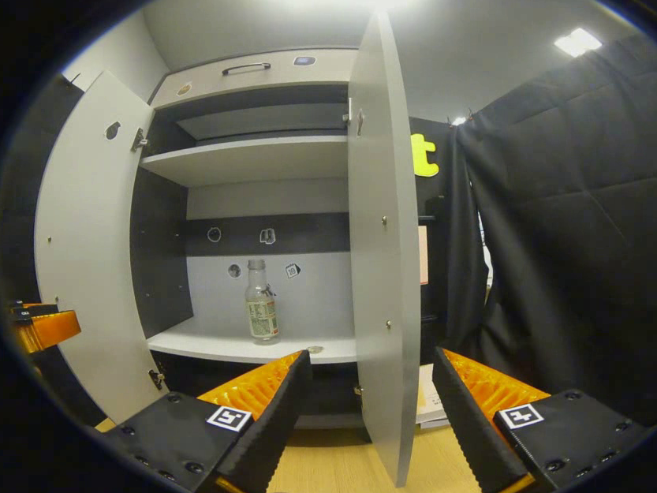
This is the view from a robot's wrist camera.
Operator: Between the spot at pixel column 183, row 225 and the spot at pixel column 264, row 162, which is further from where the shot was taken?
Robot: spot at pixel column 183, row 225
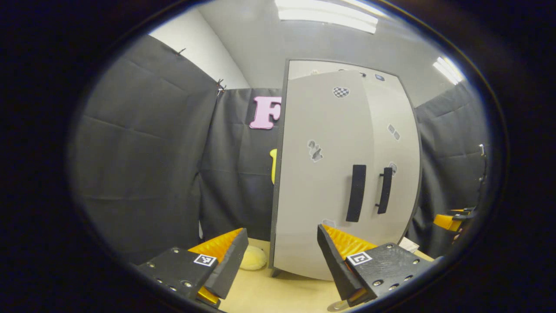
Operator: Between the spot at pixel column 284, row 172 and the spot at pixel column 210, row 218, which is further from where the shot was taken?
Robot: spot at pixel column 210, row 218
